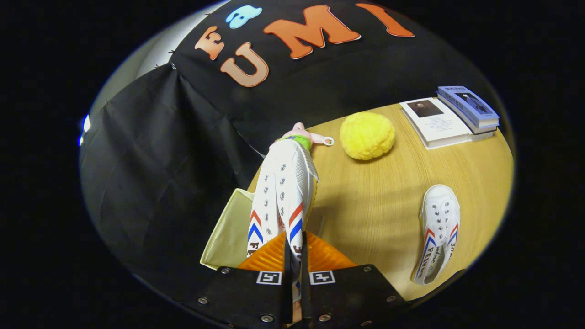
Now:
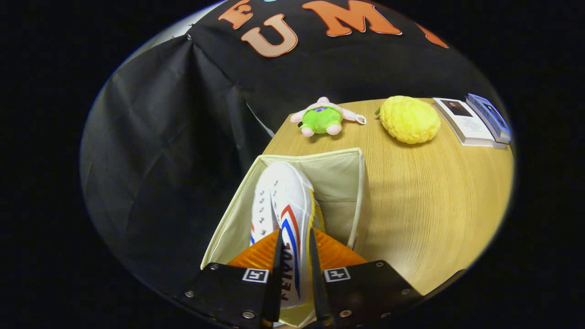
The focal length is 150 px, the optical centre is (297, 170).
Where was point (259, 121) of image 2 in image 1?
[252, 147]
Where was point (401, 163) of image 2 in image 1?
[356, 180]
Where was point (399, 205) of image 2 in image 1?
[350, 218]
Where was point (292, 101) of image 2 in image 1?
[277, 127]
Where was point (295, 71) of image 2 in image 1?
[273, 99]
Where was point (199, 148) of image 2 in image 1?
[202, 176]
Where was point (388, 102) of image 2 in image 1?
[345, 122]
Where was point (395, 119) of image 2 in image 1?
[346, 141]
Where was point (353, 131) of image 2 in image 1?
[321, 154]
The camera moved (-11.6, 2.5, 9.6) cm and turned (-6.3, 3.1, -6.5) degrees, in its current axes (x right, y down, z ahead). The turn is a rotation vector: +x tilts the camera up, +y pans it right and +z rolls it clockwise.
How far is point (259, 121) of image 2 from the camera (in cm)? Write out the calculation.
In image 1: (252, 147)
Lens distortion: too large to triangulate
Depth by eye ≈ 101.2 cm
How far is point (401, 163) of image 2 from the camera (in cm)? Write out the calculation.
In image 1: (356, 180)
Lens distortion: too large to triangulate
Depth by eye ≈ 31.0 cm
